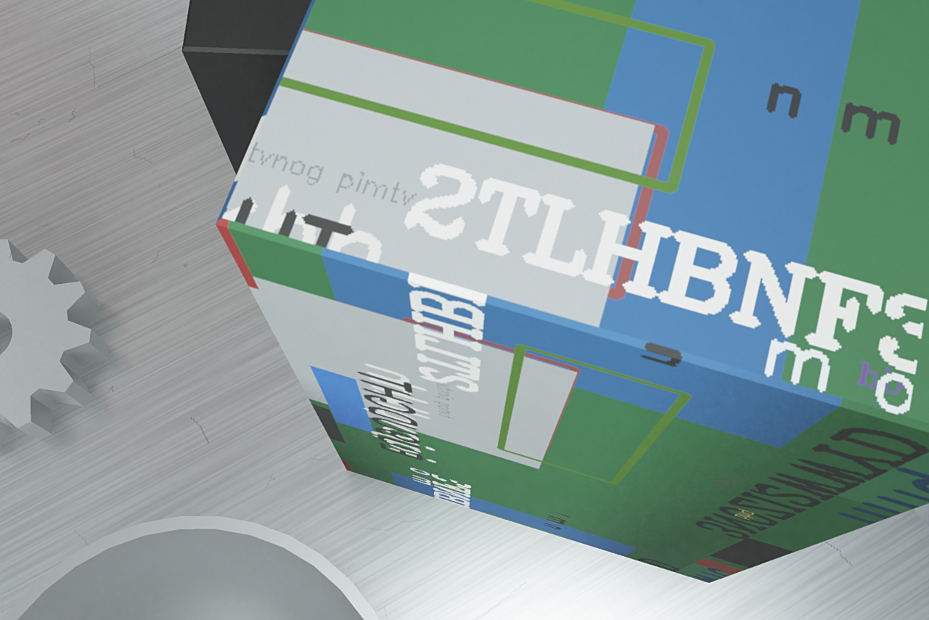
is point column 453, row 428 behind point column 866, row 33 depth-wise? yes
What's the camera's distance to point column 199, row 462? Seen from the camera, point column 199, row 462 lies at a depth of 28.0 centimetres.
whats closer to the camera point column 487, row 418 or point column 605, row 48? Weighing point column 487, row 418 against point column 605, row 48 for camera distance, the nearer is point column 605, row 48.
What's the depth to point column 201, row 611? The camera sees point column 201, row 611 at a depth of 25.9 centimetres.
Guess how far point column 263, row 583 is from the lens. The image puts point column 263, row 583 at a depth of 25.4 centimetres.
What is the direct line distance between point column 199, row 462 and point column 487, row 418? The distance of point column 199, row 462 from point column 487, row 418 is about 13.1 centimetres.
